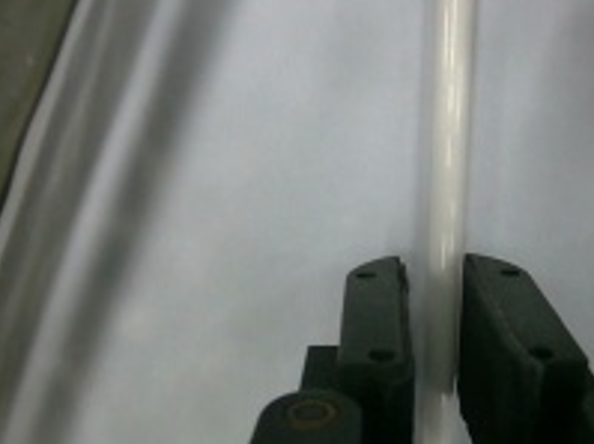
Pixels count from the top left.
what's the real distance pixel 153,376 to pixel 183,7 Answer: 62 mm
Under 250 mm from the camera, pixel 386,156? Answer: yes
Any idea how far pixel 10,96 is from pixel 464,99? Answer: 69 mm
